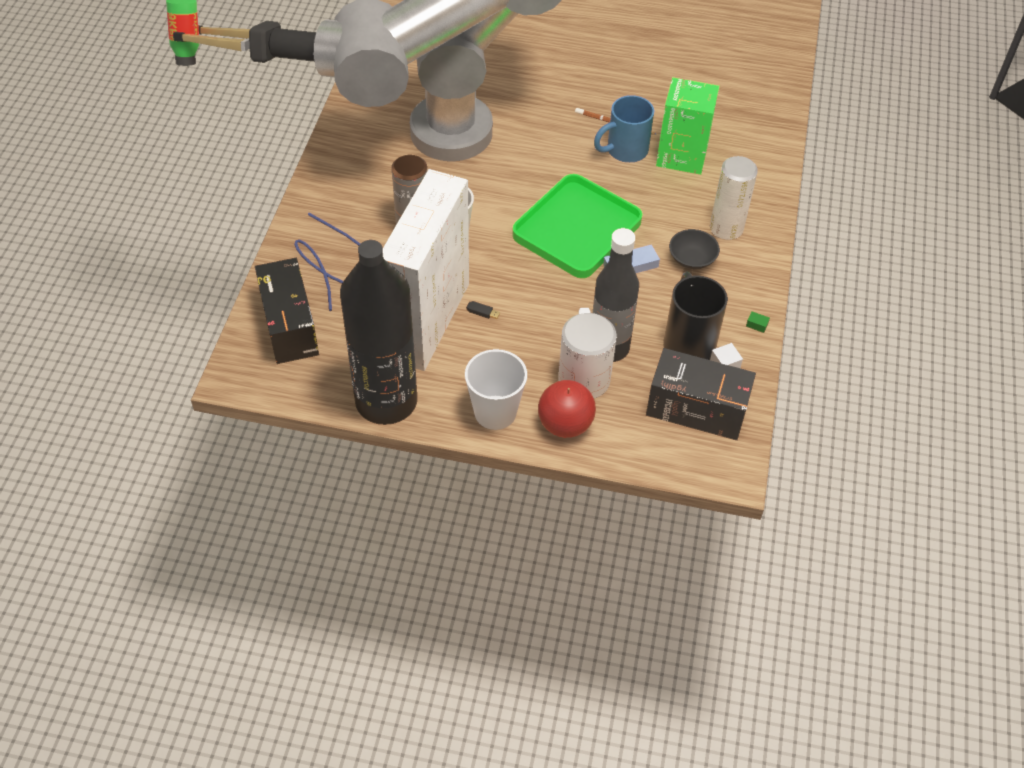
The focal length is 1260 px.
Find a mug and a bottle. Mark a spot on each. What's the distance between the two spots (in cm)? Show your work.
Mug: pixel (694, 328), depth ≈ 175.1 cm
Bottle: pixel (618, 291), depth ≈ 170.4 cm
Difference in the image plane ≈ 11.9 cm
Depth difference = 175.1 - 170.4 = 4.7 cm
Straight-line distance = √(difference in the image plane² + depth difference²) = √(11.9² + 4.7²) = 12.8 cm
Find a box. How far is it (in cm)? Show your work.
Location: (700, 394)
Edge pixels: (653, 381), (746, 406)
Size in pixels = √((746 - 653)² + (406 - 381)²) = 96 px
True size ≈ 12.8 cm
Distance = focal length · true size / size in pixels = 1260 · 12.8 / 96 = 168.0 cm
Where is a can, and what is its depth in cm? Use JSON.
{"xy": [733, 197], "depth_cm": 189.0}
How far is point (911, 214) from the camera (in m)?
3.00
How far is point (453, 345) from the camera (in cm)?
183.6
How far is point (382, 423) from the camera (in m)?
1.75
